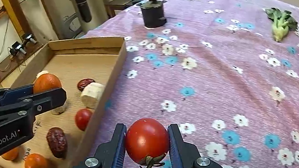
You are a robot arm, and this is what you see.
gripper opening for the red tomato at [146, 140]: 0.029 meters
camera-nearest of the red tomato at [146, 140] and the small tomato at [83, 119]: the red tomato
